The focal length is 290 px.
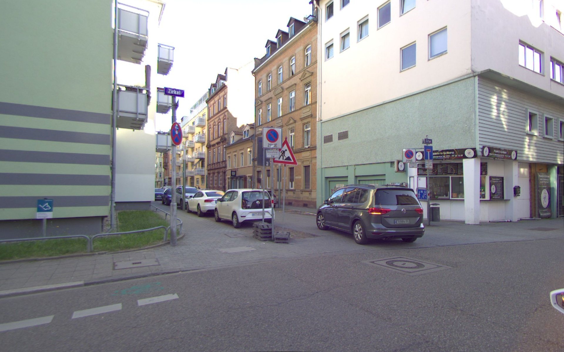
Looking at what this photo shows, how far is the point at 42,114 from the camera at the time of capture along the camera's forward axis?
748 centimetres

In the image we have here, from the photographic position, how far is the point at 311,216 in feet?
49.4

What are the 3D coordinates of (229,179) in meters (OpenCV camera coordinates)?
(-7.35, 0.14, 38.95)

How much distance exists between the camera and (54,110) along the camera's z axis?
25.0 ft

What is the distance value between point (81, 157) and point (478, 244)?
35.8 feet

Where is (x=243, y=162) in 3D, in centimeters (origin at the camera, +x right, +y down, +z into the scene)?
(-496, -180, 3512)

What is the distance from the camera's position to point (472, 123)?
41.4 feet

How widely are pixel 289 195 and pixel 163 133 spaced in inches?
459

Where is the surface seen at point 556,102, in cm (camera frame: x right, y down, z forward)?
(1581, -424, 1681)

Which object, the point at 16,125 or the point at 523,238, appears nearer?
the point at 16,125

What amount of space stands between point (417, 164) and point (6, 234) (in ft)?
52.6

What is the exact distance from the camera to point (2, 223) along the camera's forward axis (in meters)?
7.25

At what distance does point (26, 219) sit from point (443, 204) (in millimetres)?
16269

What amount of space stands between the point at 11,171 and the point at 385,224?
946 centimetres

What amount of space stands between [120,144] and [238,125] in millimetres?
25600

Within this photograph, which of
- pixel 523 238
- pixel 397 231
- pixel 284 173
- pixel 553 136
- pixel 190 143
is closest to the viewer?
pixel 397 231

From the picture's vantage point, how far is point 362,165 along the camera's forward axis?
716 inches

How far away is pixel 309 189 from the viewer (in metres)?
22.9

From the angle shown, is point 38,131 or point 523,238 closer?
point 38,131

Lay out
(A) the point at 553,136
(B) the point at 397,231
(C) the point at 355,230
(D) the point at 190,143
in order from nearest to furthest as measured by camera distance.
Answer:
1. (B) the point at 397,231
2. (C) the point at 355,230
3. (A) the point at 553,136
4. (D) the point at 190,143

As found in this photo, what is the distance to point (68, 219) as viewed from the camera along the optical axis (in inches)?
311

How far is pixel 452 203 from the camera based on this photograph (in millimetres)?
14382

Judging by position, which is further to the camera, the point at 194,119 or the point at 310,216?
the point at 194,119
